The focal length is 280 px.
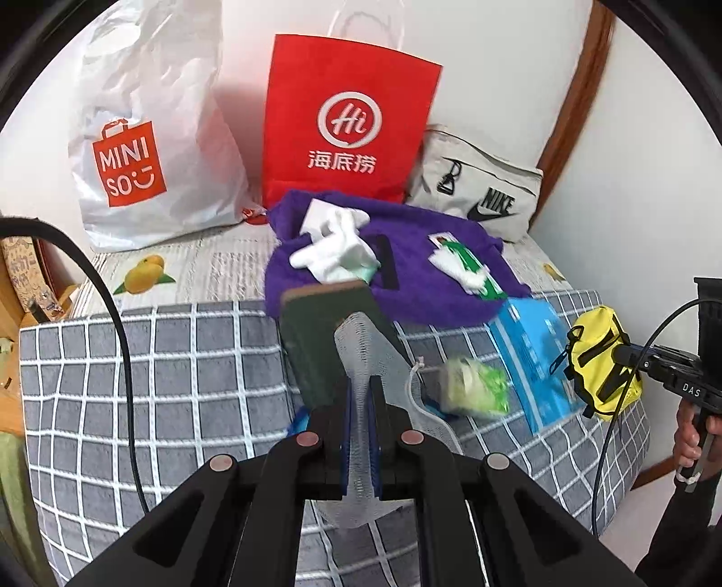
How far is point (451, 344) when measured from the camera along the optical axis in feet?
0.99

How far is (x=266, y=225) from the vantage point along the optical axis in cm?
36.7

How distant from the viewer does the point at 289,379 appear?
0.23 m

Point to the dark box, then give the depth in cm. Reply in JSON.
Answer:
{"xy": [325, 334], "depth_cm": 20.1}

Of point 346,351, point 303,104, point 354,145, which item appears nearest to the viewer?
point 346,351

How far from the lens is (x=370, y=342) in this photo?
0.14 m

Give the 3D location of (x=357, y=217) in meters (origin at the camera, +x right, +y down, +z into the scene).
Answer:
(0.001, -0.107, 0.296)

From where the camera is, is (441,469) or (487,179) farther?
(487,179)

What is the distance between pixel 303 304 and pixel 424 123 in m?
0.32

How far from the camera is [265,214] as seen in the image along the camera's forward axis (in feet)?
1.27

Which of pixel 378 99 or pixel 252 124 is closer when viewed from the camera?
pixel 378 99

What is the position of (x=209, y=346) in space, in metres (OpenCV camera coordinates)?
(-0.133, 0.030, 0.225)

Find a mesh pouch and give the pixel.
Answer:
[361,357]

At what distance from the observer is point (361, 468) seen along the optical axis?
11.0cm

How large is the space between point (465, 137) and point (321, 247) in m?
0.36

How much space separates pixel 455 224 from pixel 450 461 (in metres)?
0.46

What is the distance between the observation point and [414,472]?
0.218ft

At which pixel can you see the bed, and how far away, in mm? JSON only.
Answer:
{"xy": [136, 361], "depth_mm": 194}

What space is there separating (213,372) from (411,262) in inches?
11.17

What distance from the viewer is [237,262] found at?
31.3 centimetres
